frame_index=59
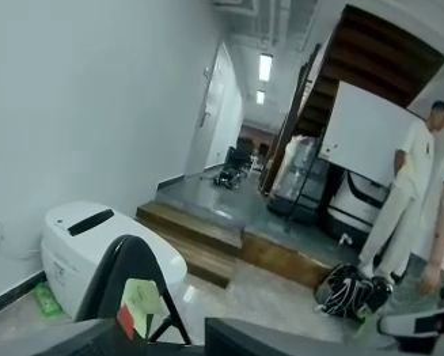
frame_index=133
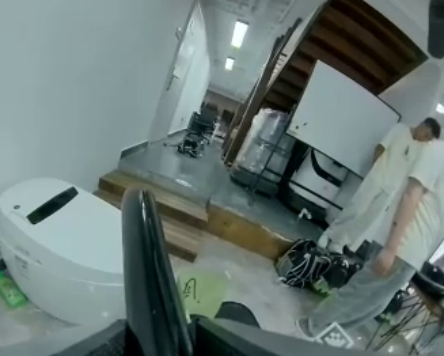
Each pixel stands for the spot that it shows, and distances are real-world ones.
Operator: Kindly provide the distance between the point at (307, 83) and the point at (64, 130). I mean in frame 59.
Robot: approximately 3.70 m
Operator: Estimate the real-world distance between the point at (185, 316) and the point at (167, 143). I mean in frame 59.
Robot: approximately 1.70 m
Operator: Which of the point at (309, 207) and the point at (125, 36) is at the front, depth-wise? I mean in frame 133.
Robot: the point at (125, 36)
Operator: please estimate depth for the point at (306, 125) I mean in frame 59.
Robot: approximately 3.60 m
